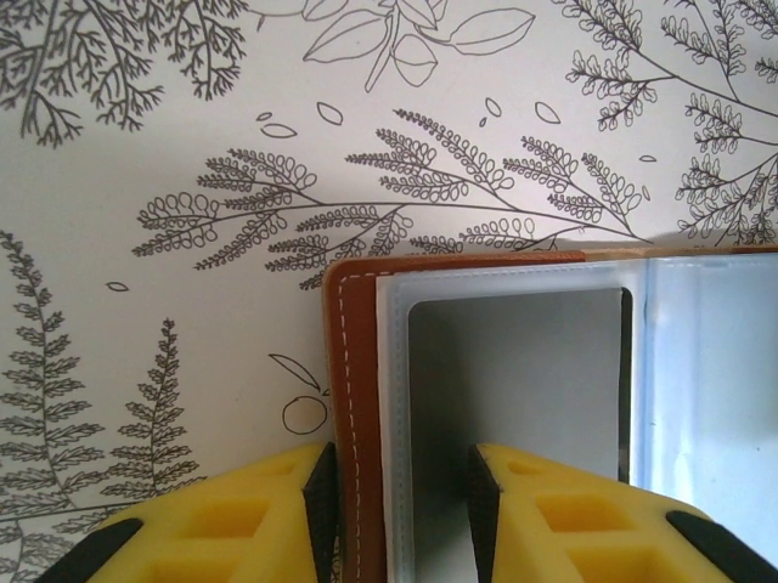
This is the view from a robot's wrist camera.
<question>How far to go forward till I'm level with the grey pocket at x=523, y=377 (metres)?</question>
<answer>Looks like 0.010 m.</answer>
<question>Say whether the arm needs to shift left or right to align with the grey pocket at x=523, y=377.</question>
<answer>It's right for the grey pocket at x=523, y=377.</answer>
